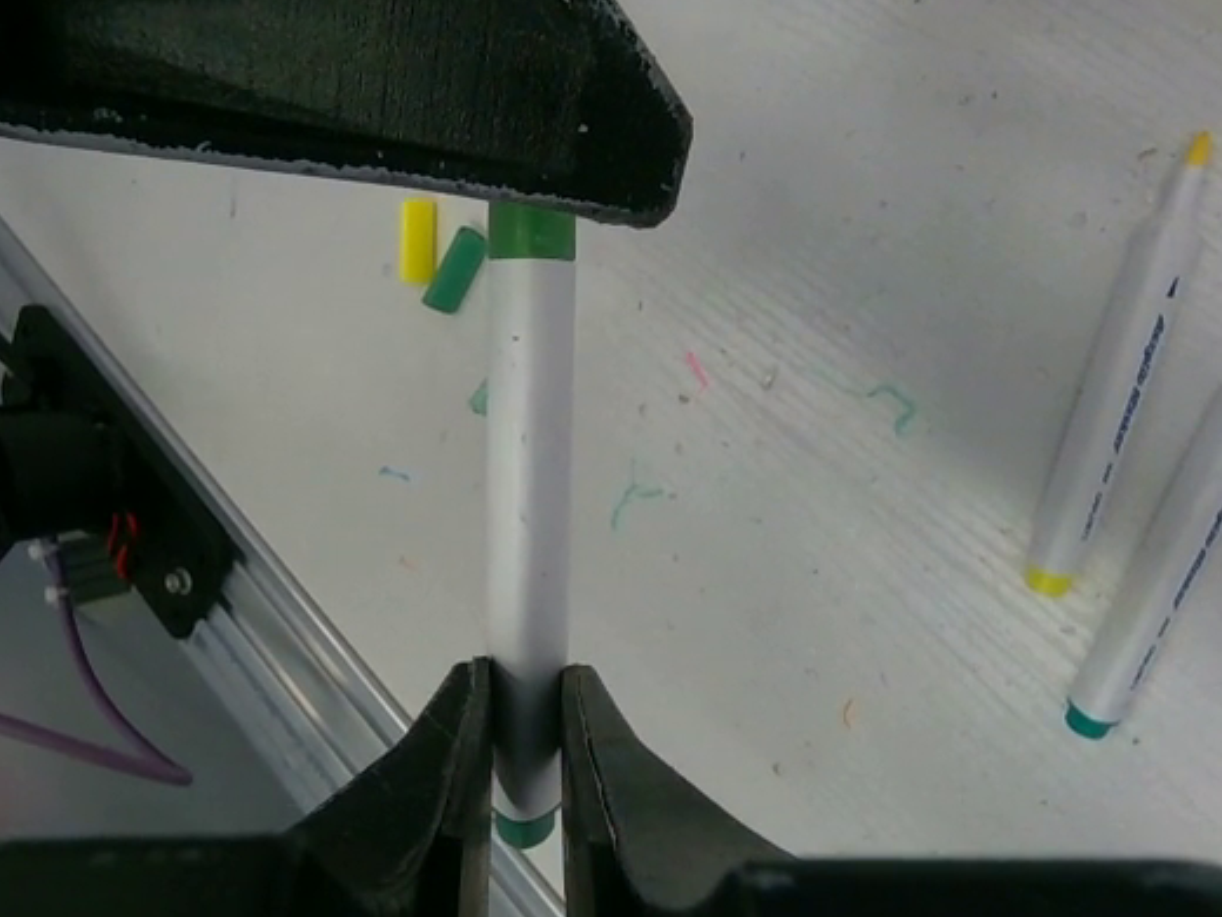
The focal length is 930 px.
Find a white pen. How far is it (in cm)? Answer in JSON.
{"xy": [1162, 257], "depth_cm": 21.1}
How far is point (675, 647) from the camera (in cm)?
31.3
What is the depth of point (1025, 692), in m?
0.251
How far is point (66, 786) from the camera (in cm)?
58.8
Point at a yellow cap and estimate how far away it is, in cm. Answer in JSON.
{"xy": [1046, 584], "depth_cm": 23.6}
